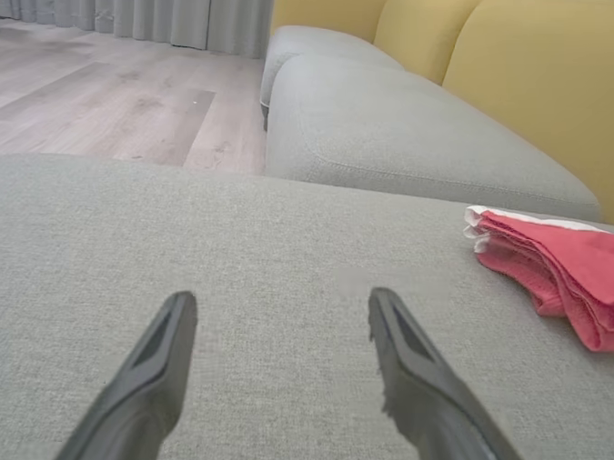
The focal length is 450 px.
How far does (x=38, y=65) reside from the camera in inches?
91.62

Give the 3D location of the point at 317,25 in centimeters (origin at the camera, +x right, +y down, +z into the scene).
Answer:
(5.8, -126.9, 286.1)

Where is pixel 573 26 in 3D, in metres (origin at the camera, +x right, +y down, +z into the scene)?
(0.604, -0.461, 1.060)

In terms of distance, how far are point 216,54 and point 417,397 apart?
3916 millimetres

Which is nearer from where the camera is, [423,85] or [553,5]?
[553,5]

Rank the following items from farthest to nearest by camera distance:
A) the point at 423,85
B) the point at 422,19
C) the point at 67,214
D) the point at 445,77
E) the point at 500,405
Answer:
1. the point at 422,19
2. the point at 445,77
3. the point at 423,85
4. the point at 67,214
5. the point at 500,405

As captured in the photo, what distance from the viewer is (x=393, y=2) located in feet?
8.46

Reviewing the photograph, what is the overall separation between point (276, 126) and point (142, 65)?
1978 mm

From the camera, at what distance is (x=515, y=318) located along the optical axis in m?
0.32

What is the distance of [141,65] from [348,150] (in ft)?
8.04

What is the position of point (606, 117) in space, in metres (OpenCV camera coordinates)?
(0.581, -0.218, 0.900)

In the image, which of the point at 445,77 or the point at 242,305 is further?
the point at 445,77

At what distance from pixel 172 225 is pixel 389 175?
0.45m

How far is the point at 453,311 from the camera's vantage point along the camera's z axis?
31.3 centimetres

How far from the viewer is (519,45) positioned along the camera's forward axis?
1.26 m

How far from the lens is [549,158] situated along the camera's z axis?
932mm

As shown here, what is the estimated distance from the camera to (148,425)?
0.07 m

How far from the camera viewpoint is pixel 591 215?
0.80 metres

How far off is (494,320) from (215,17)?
12.621 feet

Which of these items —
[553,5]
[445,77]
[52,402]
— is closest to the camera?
[52,402]

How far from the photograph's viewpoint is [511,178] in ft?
2.53

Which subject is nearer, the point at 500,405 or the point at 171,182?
the point at 500,405

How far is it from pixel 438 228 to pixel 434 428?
381 mm
